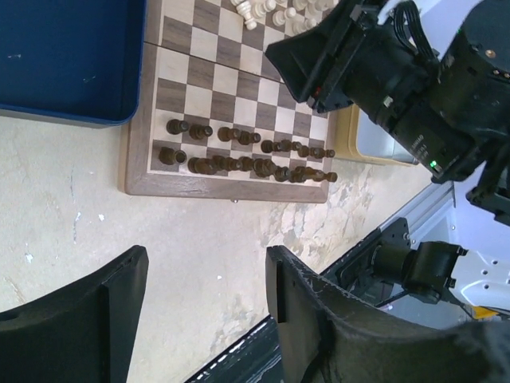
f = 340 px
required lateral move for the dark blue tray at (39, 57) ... Left
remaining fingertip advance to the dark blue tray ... 20.2 cm
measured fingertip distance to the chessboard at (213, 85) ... 25.6 cm
